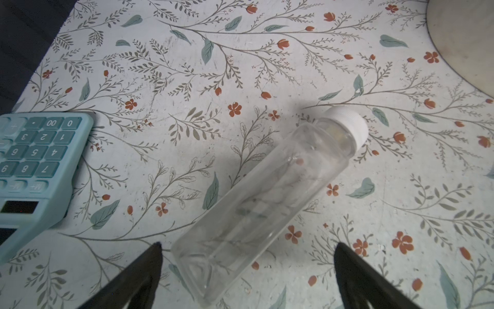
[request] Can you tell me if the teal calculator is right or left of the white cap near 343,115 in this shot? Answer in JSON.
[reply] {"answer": "left"}
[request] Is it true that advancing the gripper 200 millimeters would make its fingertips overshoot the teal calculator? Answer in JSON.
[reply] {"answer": true}
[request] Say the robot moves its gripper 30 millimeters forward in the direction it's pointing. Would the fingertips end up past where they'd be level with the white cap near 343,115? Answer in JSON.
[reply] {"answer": false}
